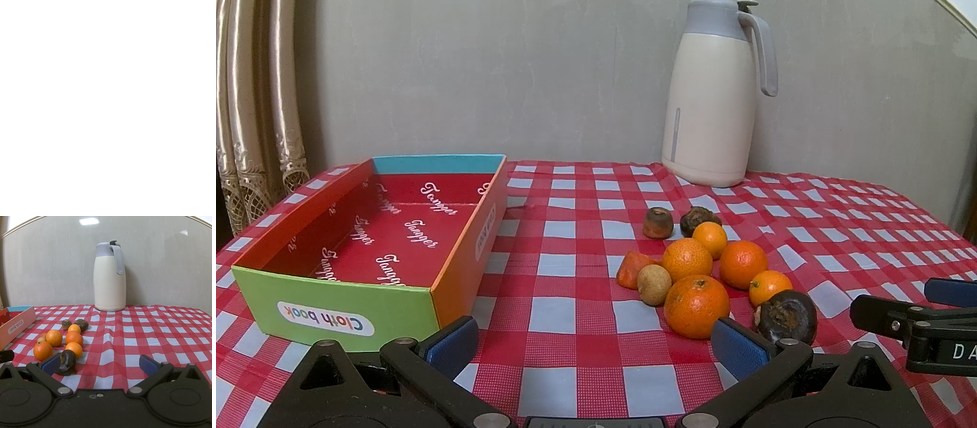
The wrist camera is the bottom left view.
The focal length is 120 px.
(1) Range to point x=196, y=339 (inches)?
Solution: 10.4
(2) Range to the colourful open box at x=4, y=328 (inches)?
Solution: 9.4
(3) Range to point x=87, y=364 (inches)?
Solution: 8.3
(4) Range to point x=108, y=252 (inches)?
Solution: 14.8
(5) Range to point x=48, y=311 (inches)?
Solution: 19.2
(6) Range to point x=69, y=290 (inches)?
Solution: 22.8
